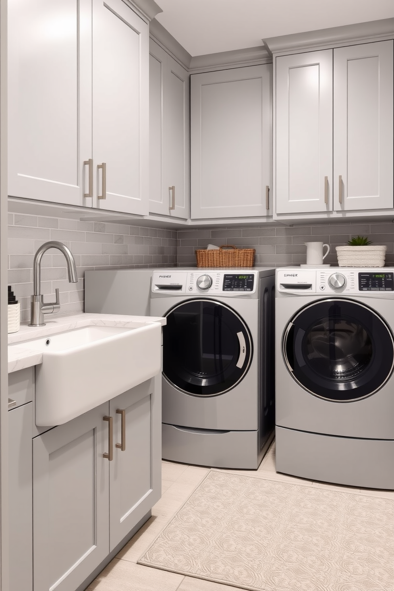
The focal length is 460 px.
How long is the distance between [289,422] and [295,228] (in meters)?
1.40

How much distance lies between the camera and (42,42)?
1.61 metres

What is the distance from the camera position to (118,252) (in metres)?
2.87

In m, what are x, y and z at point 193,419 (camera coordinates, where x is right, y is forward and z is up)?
(-0.02, 2.60, -0.70)

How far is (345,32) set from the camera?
260 cm

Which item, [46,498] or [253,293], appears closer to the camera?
[46,498]

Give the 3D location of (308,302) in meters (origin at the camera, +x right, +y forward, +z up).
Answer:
(0.59, 2.43, -0.04)

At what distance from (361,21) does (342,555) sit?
265 centimetres

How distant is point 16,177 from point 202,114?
184 centimetres

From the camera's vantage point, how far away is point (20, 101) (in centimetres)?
152

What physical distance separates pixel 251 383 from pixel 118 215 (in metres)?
1.13

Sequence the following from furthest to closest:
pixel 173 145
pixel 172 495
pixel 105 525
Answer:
1. pixel 173 145
2. pixel 172 495
3. pixel 105 525

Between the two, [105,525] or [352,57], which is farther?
[352,57]

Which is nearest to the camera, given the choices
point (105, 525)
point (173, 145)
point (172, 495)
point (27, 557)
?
point (27, 557)

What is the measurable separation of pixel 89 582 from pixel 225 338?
1295mm

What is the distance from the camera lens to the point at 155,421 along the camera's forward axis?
6.68 feet

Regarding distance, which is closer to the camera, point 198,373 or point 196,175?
point 198,373

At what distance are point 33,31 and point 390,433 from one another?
2330mm

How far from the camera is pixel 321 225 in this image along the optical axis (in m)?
3.21

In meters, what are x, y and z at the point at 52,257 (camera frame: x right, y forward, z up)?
(-0.71, 2.26, 0.19)

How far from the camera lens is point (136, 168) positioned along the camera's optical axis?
2.28m

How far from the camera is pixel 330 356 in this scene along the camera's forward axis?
2408 mm

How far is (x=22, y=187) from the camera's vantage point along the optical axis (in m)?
1.55
